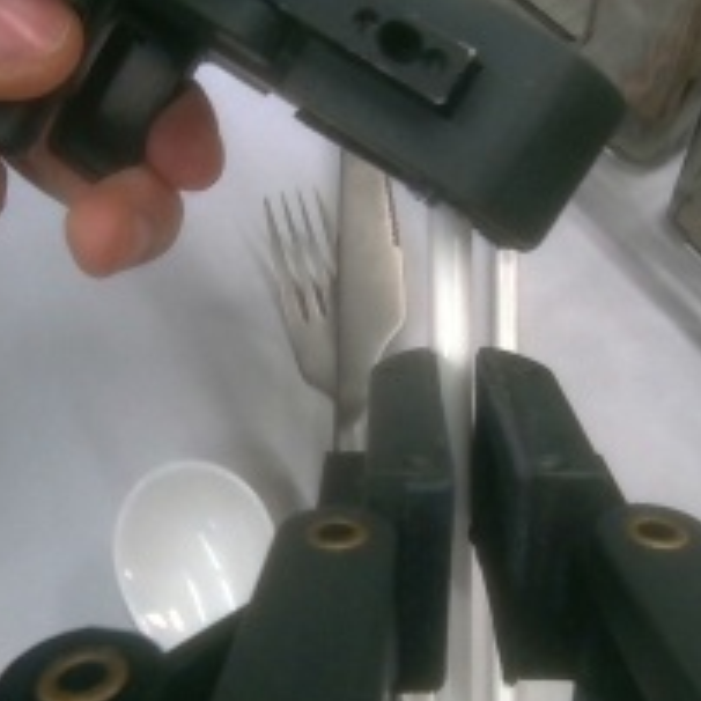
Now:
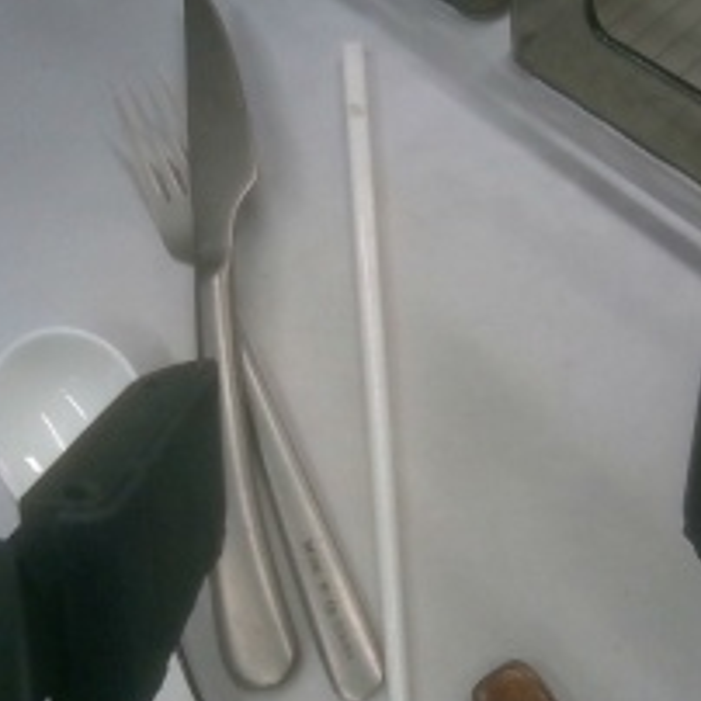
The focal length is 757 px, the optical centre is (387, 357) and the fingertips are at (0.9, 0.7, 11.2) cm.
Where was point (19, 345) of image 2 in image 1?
[154, 477]
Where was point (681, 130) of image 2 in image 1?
out of view
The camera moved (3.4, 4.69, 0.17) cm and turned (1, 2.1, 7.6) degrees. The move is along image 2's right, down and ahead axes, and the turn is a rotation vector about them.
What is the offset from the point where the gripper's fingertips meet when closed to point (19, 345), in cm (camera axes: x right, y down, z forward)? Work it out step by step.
In image 1: (154, 477)
Lens distortion: small
Without the rotation = (154, 477) rotated by (-1, -2.1, -7.6) degrees = (142, 524)
Parallax in y = 524 - 345 = 179 px
Pixels from centre = 524 - 357 = 167 px
Depth = (focal length * move down - pixels from centre * move ahead) / parallax = (757 * 4.69 - 167 * 0.17) / 179 = (3550.33 - 28.39) / 179 = 3521.94 / 179 = 19.7 cm
Right of the camera = (x - centre x) * depth / focal length = (19 - 387) * 19.7 / 757 = -9.6 cm
Down from the camera = (y - centre y) * depth / focal length = (345 - 357) * 19.7 / 757 = -0.3 cm
From the fingertips = (right, down, depth) - fingertips = (-9.6, -0.3, 19.7) - (0.9, 0.7, 11.2) = (-10.5, -1.0, 8.5) cm
Is that point where the fingertips would close? no
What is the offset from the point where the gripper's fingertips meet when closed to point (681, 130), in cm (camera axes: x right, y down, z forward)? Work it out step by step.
In image 1: out of view, so can't triangulate
Depth by eye ≈ 20.7 cm
Right of the camera = (x - centre x) * depth / focal length = (681 - 387) * 20.7 / 757 = 8.0 cm
Down from the camera = (y - centre y) * depth / focal length = (130 - 357) * 20.7 / 757 = -6.2 cm
From the fingertips = (right, down, depth) - fingertips = (8.0, -6.2, 20.7) - (0.9, 0.7, 11.2) = (7.1, -6.9, 9.5) cm
Is that point where the fingertips would close? no
